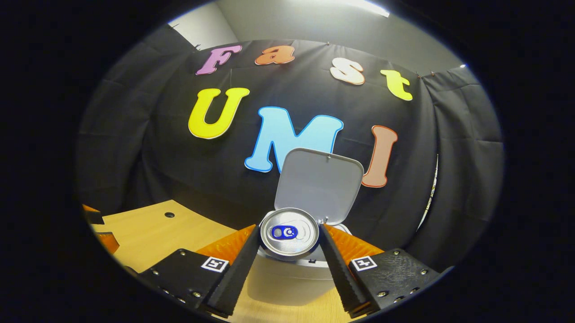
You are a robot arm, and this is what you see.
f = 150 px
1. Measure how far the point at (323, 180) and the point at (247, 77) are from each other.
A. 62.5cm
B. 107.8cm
A.
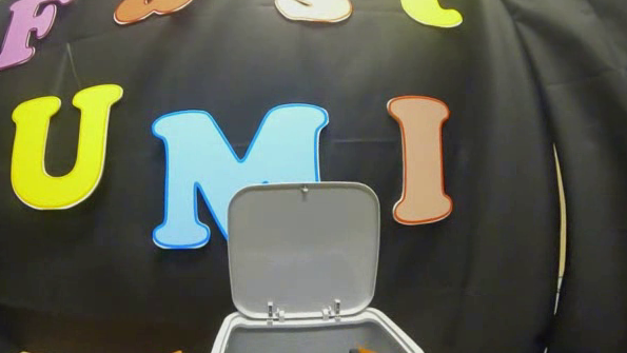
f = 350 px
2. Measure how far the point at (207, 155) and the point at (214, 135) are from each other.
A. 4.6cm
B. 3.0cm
A.
